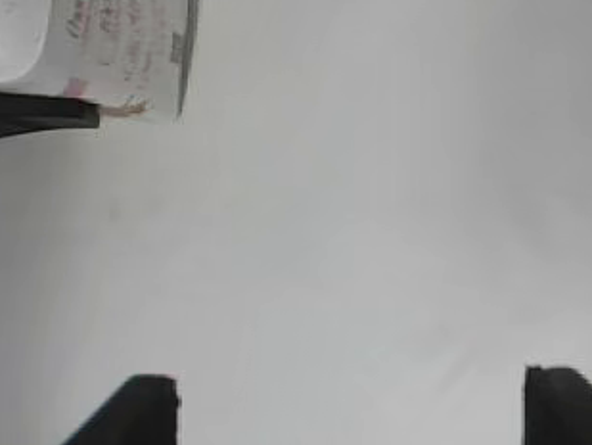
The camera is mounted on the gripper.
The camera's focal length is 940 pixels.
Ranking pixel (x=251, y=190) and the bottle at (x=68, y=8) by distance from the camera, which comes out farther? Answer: It would be pixel (x=251, y=190).
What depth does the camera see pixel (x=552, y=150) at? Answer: I'd say 12.4 inches.
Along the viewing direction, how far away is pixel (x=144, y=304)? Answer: Depth: 14.4 inches.
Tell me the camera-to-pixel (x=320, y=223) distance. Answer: It's 13.5 inches away.
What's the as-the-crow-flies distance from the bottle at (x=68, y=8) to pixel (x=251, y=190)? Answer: That's roughly 3.9 inches.
